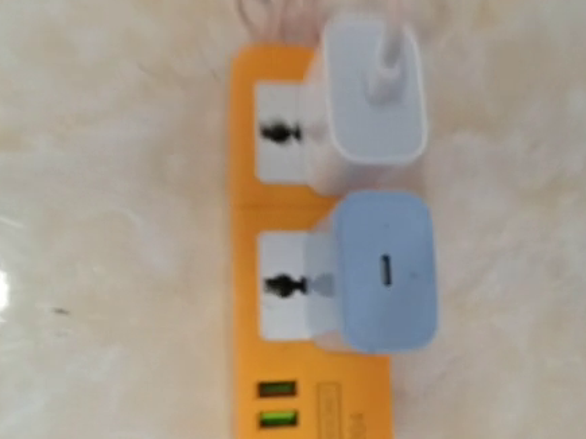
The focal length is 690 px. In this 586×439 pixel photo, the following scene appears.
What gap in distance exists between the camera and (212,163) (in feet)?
0.821

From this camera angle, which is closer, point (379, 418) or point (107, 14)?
point (379, 418)

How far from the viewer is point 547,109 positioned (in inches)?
10.96

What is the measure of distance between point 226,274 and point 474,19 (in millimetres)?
149

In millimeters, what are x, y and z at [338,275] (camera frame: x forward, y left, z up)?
(180, -12, -15)

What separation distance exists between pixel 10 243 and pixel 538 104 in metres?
0.216

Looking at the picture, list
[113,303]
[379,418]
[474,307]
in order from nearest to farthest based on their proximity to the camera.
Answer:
[379,418] < [113,303] < [474,307]

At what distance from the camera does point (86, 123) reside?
0.803ft

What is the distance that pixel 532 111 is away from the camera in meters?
0.277

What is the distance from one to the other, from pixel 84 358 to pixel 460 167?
15.8cm

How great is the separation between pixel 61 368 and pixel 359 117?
0.437 ft

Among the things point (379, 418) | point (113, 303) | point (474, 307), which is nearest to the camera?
point (379, 418)

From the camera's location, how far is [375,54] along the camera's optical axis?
7.44 inches

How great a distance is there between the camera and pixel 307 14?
0.267 meters

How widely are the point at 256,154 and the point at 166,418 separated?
0.096 metres

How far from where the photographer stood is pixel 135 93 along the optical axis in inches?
9.83

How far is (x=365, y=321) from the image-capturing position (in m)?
0.177

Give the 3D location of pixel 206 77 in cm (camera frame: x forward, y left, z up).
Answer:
(25.5, 3.3, 5.3)

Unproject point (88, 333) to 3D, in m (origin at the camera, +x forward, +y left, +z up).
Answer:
(0.233, 0.071, -0.040)

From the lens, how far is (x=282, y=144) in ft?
0.733

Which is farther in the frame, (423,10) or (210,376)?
(423,10)

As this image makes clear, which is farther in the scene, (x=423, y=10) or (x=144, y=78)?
(x=423, y=10)

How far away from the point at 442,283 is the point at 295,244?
7.0 centimetres
